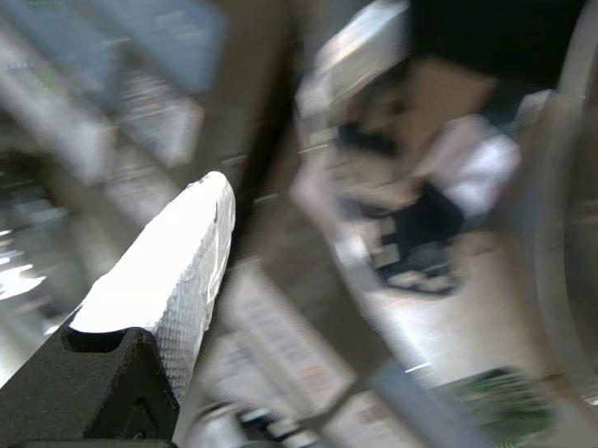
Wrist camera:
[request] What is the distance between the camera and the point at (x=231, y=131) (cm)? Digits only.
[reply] 60.4
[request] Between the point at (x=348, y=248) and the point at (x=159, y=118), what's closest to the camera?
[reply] point at (x=348, y=248)
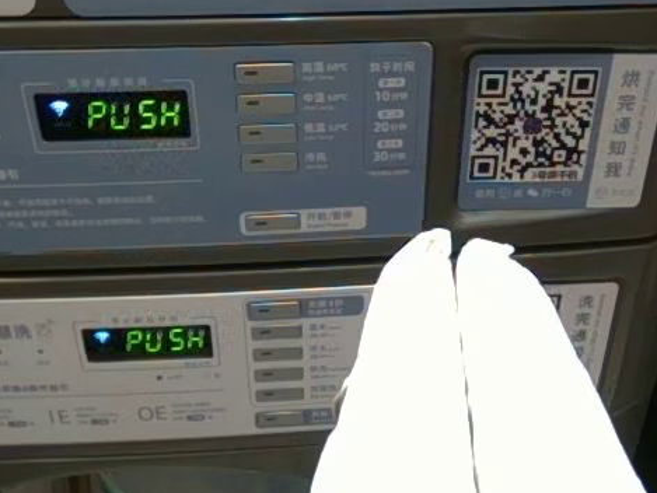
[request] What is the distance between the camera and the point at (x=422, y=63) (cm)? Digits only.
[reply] 43.8
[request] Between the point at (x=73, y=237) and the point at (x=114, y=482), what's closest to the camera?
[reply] point at (x=73, y=237)
